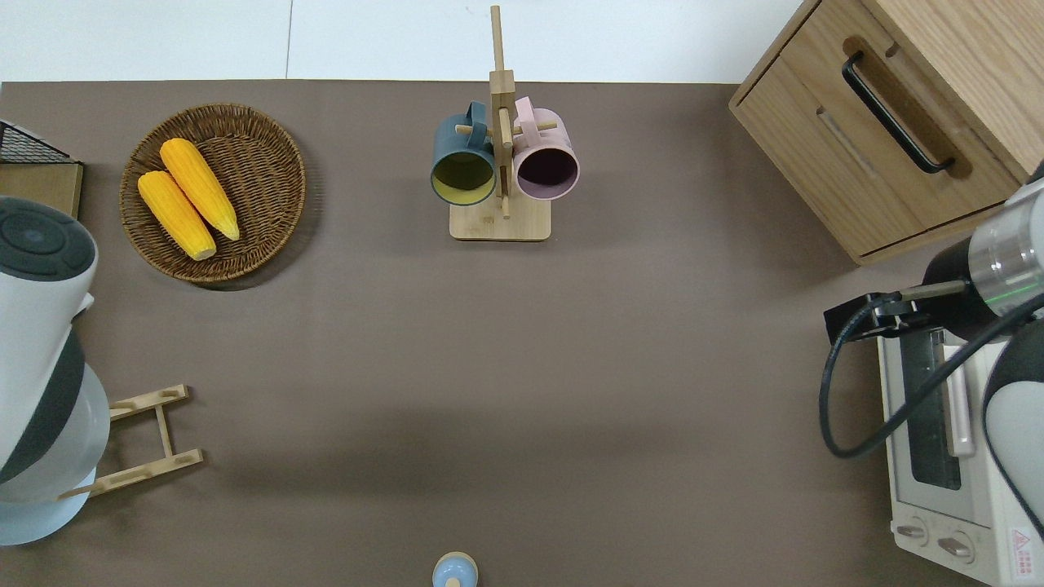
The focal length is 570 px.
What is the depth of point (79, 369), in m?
0.380
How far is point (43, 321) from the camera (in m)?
0.347
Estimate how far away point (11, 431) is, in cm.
33.0
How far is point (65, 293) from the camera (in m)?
0.355
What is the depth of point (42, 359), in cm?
34.9
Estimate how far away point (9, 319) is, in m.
0.332
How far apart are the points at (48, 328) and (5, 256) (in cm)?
4.9
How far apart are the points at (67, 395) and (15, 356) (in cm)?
4.1
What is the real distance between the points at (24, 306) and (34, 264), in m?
0.026
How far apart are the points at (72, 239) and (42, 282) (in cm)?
3.8
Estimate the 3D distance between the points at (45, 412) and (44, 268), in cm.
8.8
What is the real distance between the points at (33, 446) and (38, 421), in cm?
1.5
